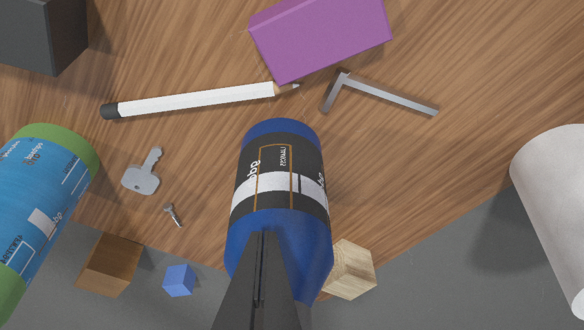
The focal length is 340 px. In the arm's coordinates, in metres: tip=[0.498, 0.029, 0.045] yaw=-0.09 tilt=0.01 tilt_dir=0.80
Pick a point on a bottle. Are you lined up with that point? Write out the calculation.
Bottle: pixel (284, 207)
Going straight down, the gripper lands at: (272, 95)
Gap right in the picture ≈ 0.006 m
Gap up in the picture ≈ -0.015 m
Picture right, in the arm's axes = (cos(yaw), sin(yaw)) = (cos(-0.09), sin(-0.09)) = (0.996, -0.090)
Picture up, in the arm's axes = (-sin(yaw), cos(yaw)) = (0.090, 0.996)
Move = gap right × picture right + gap up × picture up = 0.006 × (0.996, -0.090) + (-0.015) × (0.090, 0.996) = (0.005, -0.015) m
New position = tip + move = (0.498, 0.029) + (0.005, -0.015) = (0.503, 0.014) m
Length of the move = √(0.005² + (-0.015)²) = 0.016 m
Lined up (within 0.02 m)? 0.016 < 0.02, so yes
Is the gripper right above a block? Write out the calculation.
Block: pixel (316, 34)
Going straight down, the gripper lands at: (272, 95)
Gap right in the picture ≈ 0.022 m
Gap up in the picture ≈ 0.045 m
Picture right, in the arm's axes = (cos(yaw), sin(yaw)) = (cos(-0.09), sin(-0.09)) = (0.996, -0.090)
Picture up, in the arm's axes = (-sin(yaw), cos(yaw)) = (0.090, 0.996)
Move = gap right × picture right + gap up × picture up = 0.022 × (0.996, -0.090) + 0.045 × (0.090, 0.996) = (0.026, 0.043) m
New position = tip + move = (0.498, 0.029) + (0.026, 0.043) = (0.524, 0.072) m
Length of the move = √(0.026² + 0.043²) = 0.050 m
Lined up (within 0.02 m)? 0.050 ≥ 0.02, so no
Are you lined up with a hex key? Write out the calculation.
Hex key: pixel (374, 90)
Going straight down, the gripper lands at: (272, 95)
Gap right in the picture ≈ 0.058 m
Gap up in the picture ≈ 0.008 m
Picture right, in the arm's axes = (cos(yaw), sin(yaw)) = (cos(-0.09), sin(-0.09)) = (0.996, -0.090)
Picture up, in the arm's axes = (-sin(yaw), cos(yaw)) = (0.090, 0.996)
Move = gap right × picture right + gap up × picture up = 0.058 × (0.996, -0.090) + 0.008 × (0.090, 0.996) = (0.058, 0.003) m
New position = tip + move = (0.498, 0.029) + (0.058, 0.003) = (0.556, 0.032) m
Length of the move = √(0.058² + 0.003²) = 0.058 m
Lined up (within 0.02 m)? 0.058 ≥ 0.02, so no
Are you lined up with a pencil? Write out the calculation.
Pencil: pixel (193, 100)
Going straight down, the gripper lands at: (272, 95)
Gap right in the picture ≈ -0.045 m
Gap up in the picture ≈ 0.003 m
Picture right, in the arm's axes = (cos(yaw), sin(yaw)) = (cos(-0.09), sin(-0.09)) = (0.996, -0.090)
Picture up, in the arm's axes = (-sin(yaw), cos(yaw)) = (0.090, 0.996)
Move = gap right × picture right + gap up × picture up = -0.045 × (0.996, -0.090) + 0.003 × (0.090, 0.996) = (-0.045, 0.007) m
New position = tip + move = (0.498, 0.029) + (-0.045, 0.007) = (0.453, 0.036) m
Length of the move = √((-0.045)² + 0.007²) = 0.046 m
Lined up (within 0.02 m)? 0.046 ≥ 0.02, so no
